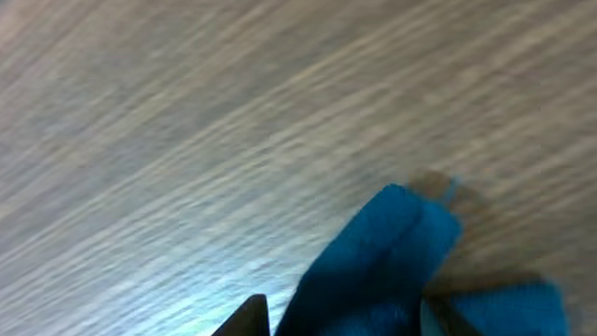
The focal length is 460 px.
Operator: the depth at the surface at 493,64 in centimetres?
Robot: Approx. 10.5cm.
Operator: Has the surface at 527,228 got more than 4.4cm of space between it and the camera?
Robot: Yes.
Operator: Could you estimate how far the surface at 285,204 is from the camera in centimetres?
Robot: Approx. 13.1cm.
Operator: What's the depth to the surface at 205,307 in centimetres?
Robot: Approx. 14.2cm.
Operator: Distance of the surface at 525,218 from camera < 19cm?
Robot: Yes.
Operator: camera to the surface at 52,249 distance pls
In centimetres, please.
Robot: Approx. 18.0cm.
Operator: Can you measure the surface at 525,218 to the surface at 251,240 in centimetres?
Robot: Approx. 7.5cm.
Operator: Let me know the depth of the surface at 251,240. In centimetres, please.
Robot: Approx. 13.6cm.
